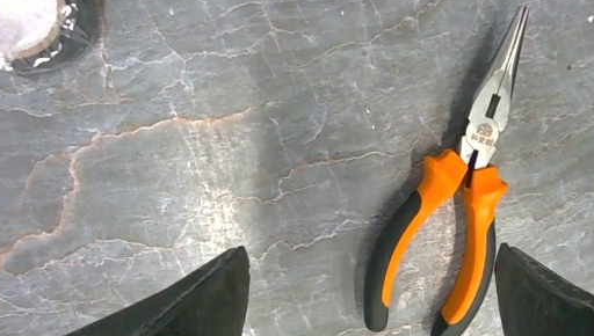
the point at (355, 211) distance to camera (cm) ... 24.0
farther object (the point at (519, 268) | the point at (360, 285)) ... point at (360, 285)
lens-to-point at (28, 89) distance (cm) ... 23.7
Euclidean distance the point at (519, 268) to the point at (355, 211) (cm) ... 12.6
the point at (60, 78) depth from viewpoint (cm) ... 23.6
